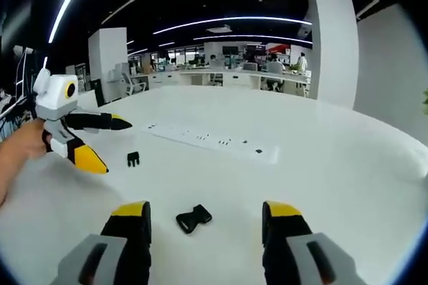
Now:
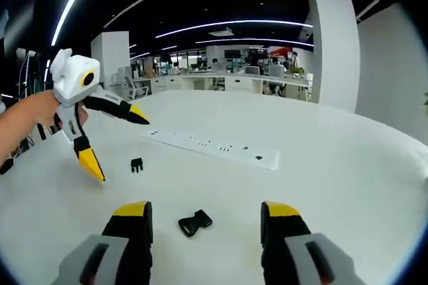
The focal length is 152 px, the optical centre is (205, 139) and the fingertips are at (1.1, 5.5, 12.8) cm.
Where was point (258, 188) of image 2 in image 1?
[257, 182]
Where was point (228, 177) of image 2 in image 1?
[226, 171]
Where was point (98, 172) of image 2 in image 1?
[98, 163]
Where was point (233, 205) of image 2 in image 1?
[232, 199]
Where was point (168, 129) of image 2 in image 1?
[165, 123]
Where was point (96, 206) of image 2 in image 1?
[94, 201]
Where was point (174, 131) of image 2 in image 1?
[171, 125]
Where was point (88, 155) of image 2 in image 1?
[84, 150]
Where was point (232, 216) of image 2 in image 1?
[231, 211]
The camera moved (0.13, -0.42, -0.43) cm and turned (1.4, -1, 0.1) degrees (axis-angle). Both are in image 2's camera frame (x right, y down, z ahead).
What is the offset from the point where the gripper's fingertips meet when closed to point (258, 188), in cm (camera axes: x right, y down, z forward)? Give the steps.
Same point in image 1: (257, 182)
Lens distortion: small
With the camera's turn undone = (257, 182) rotated by (-1.4, 1, -0.1) degrees = (260, 186)
Shift in x = 260 - 258 = 2 px, too small to triangulate
Estimated depth: about 16.7 cm
Right of the camera: about 6.3 cm
Down from the camera: about 5.9 cm
From the fingertips = (right, down, depth) - fingertips = (6.3, 5.9, 16.7) - (1.1, 5.5, 12.8) = (5.2, 0.4, 3.9) cm
Between the fingers? no
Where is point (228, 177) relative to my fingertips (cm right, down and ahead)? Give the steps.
Same point in image 1: (226, 171)
Lens distortion: small
With the camera's turn undone = (226, 171) rotated by (-1.4, 1, -0.1) degrees = (229, 175)
Shift in y = 175 - 177 = -2 px, too small to triangulate
Estimated depth: about 18.9 cm
Right of the camera: about 2.8 cm
Down from the camera: about 4.9 cm
From the fingertips = (right, down, depth) - fingertips = (2.8, 4.9, 18.9) - (1.1, 5.5, 12.8) = (1.7, -0.6, 6.1) cm
Between the fingers? no
